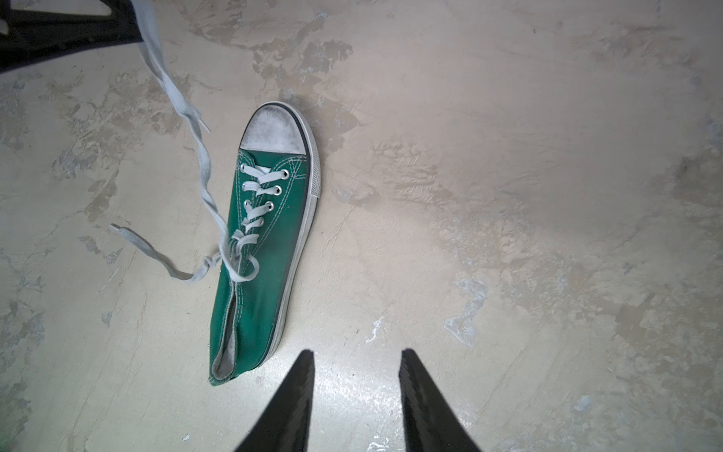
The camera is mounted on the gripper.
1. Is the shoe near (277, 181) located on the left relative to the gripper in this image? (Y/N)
Y
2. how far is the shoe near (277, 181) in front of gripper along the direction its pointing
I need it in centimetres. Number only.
18.7
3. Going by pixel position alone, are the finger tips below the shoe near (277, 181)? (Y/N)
Y
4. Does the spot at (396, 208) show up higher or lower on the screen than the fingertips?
higher
